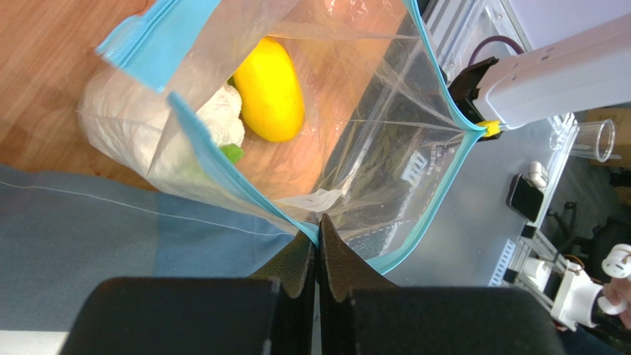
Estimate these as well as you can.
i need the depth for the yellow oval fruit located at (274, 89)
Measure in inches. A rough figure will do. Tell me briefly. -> About 11 inches.
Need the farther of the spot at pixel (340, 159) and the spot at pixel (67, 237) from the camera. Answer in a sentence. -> The spot at pixel (340, 159) is further.
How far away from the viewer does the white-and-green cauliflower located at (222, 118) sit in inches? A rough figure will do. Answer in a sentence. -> The camera is 11 inches from the white-and-green cauliflower located at (222, 118).
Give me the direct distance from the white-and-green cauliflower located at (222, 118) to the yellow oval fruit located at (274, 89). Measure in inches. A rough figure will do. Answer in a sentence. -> It's about 2 inches.
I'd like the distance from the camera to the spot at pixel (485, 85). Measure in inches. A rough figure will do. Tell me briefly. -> 13 inches or so.
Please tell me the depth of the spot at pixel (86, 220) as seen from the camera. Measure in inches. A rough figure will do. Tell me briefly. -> Somewhere near 8 inches.
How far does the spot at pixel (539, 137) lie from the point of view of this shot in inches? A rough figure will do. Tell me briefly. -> Roughly 28 inches from the viewpoint.
